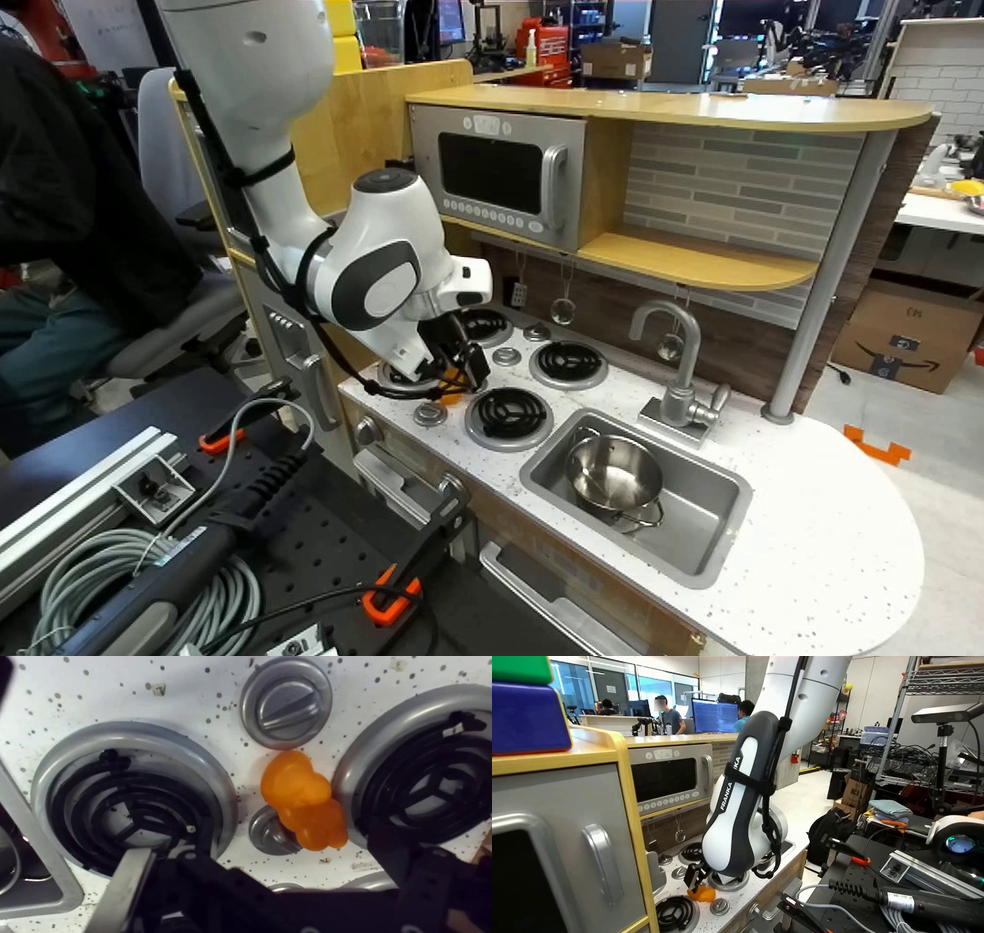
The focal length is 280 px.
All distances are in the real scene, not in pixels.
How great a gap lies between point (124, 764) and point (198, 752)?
0.04m

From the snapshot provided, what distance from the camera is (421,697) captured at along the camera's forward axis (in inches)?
6.39

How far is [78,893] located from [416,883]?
250mm

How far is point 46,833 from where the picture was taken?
18.8 cm

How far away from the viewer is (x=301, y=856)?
0.771 ft

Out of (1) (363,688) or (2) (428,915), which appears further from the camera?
(1) (363,688)

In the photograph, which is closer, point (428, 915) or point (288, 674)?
point (428, 915)

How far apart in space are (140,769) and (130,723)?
2.8cm

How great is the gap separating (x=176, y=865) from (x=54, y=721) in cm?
11.5

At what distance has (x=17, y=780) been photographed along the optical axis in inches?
6.98

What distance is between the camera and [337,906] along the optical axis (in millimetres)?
89

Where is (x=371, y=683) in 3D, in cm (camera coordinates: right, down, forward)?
(7.1, -6.3, 15.9)

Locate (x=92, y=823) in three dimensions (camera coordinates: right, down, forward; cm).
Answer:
(-9.9, 1.8, 18.3)

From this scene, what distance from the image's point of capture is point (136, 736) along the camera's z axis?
15.9 centimetres

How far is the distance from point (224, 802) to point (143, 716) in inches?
2.82

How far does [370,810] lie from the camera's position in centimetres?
19.0

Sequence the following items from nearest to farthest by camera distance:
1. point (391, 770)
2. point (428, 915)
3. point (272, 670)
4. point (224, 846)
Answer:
point (428, 915) < point (272, 670) < point (391, 770) < point (224, 846)

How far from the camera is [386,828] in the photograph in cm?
14.4

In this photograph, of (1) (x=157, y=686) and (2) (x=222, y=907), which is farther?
(1) (x=157, y=686)

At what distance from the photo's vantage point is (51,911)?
0.809ft

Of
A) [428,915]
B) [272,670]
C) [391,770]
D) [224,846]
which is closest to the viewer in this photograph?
[428,915]

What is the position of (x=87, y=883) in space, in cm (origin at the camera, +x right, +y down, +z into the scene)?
(-13.2, 7.4, 23.6)

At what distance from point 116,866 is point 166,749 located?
0.10 m
